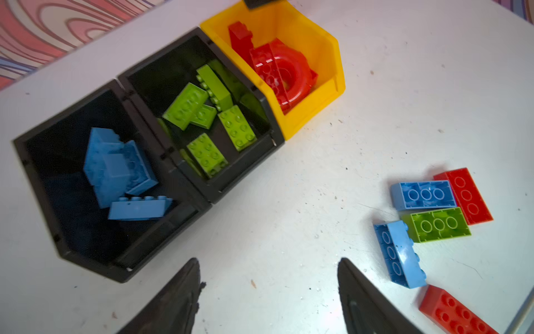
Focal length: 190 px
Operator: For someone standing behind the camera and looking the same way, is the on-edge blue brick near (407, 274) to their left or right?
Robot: right
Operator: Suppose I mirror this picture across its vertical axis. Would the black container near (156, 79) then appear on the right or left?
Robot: right
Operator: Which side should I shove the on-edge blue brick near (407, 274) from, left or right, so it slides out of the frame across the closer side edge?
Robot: left
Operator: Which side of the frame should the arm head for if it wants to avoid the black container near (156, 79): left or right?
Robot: right
